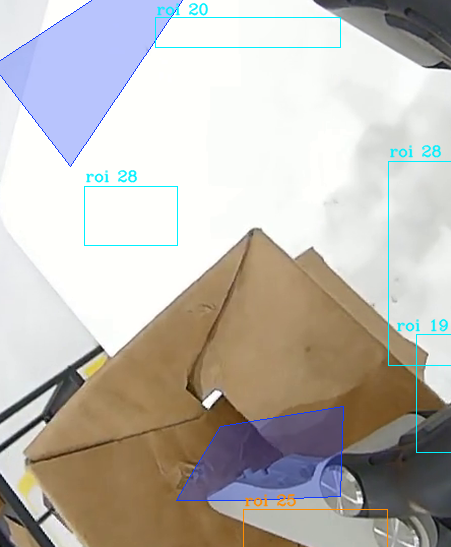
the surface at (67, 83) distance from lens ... 504 mm
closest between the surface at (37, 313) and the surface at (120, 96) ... The surface at (120, 96)
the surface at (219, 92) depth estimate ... 410 mm
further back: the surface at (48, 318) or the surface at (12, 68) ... The surface at (48, 318)
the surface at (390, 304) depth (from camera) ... 412 mm
